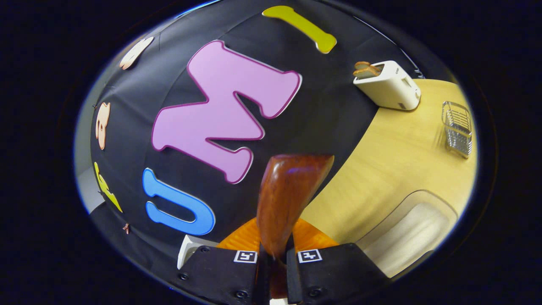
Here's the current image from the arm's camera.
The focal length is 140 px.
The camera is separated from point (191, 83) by 238 millimeters.
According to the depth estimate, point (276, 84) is 284 millimeters from the camera.
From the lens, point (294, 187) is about 64 millimeters away.
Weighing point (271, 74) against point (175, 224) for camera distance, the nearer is point (271, 74).
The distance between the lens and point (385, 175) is 289 millimeters.
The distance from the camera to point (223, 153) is 323 millimeters.
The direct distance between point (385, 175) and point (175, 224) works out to 757 millimeters.
